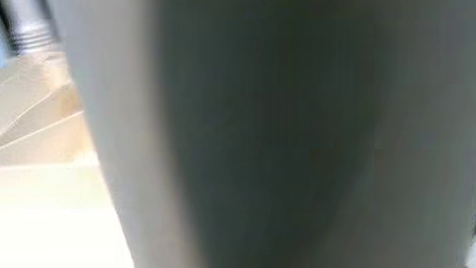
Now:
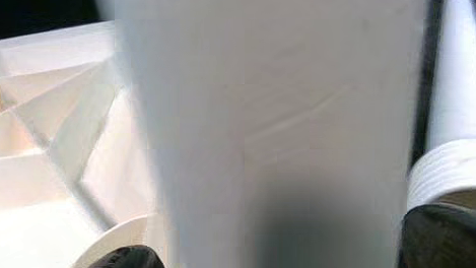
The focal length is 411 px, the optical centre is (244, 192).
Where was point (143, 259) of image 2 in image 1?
on the gripper
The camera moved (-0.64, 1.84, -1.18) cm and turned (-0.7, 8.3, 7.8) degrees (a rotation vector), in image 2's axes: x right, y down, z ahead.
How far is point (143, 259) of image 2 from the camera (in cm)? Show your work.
Match in image 1: it moves with the camera, so can't triangulate
Depth ≈ 9.2 cm
